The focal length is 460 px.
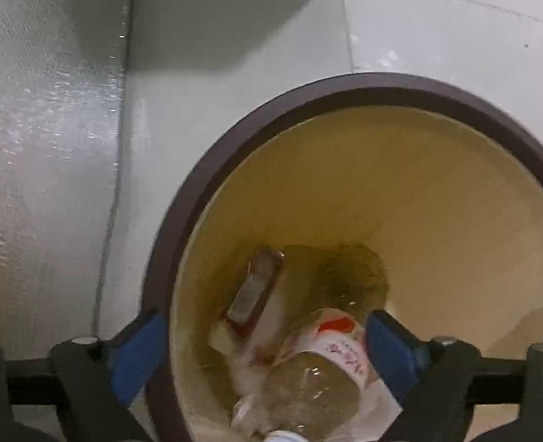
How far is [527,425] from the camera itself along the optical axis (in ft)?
0.202

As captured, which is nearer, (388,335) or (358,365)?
(388,335)

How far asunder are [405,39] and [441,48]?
5.5cm

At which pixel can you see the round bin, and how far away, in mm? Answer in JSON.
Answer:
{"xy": [389, 87], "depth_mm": 210}

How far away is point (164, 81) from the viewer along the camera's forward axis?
1.581 feet

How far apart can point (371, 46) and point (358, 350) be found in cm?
39.5

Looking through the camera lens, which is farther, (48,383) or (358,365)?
(358,365)

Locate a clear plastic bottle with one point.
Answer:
(316, 385)

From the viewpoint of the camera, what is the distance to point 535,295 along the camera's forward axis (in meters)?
0.251

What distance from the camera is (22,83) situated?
21.2 centimetres

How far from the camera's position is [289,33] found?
1.725 ft

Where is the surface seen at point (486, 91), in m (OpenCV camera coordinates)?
(0.291, -0.173, 0.553)

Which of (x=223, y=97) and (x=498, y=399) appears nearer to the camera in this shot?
(x=498, y=399)

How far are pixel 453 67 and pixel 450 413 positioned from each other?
0.579 metres

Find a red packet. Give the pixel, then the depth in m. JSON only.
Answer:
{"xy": [254, 292], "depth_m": 0.349}

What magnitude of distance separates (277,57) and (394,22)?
183 millimetres

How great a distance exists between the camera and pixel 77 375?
0.083m

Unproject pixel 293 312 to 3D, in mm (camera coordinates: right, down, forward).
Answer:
(20, 84, 416)

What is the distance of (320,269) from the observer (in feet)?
1.400

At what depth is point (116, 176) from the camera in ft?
1.411
